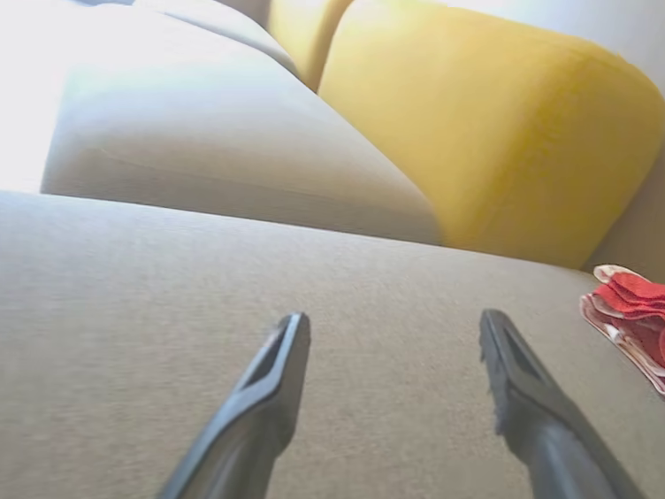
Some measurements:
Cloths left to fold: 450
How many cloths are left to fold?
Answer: 450 cloths
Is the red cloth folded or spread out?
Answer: Folded in layers
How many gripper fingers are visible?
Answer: There are two gripper fingers.
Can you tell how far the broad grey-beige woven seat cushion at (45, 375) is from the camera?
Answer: 198 millimetres.
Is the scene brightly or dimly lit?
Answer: Brightly
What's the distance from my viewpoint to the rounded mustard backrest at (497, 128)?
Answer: 734 millimetres.
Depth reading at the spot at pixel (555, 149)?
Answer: 689 millimetres.
